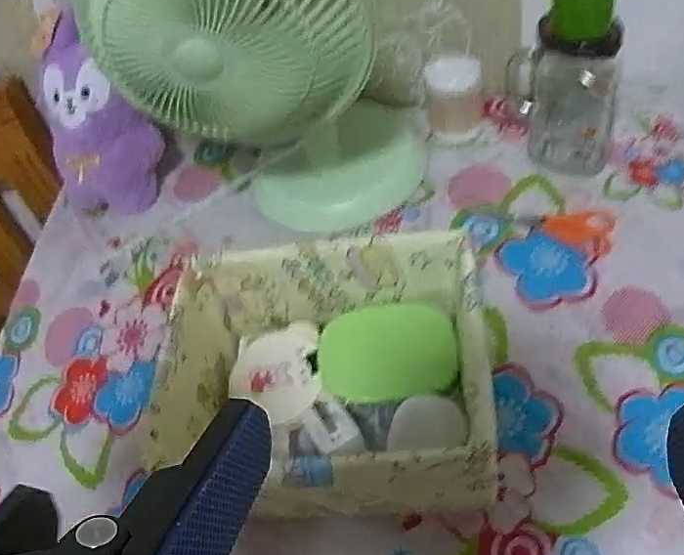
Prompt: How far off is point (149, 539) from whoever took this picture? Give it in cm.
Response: Its depth is about 8.1 centimeters.

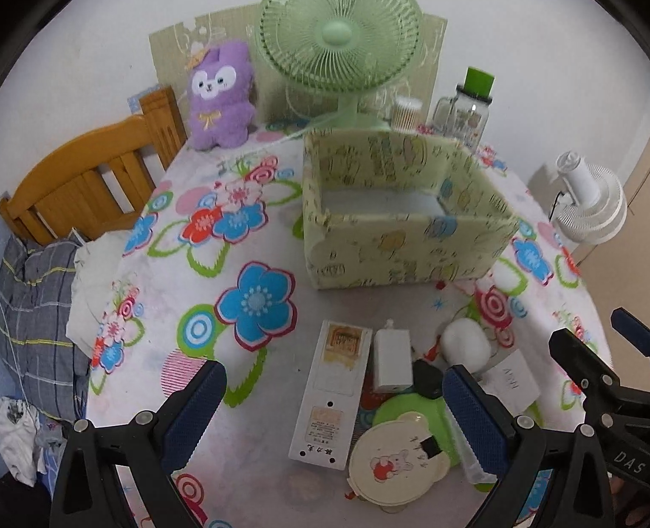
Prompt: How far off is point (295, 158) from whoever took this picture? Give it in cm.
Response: Its depth is about 40.7 centimeters.

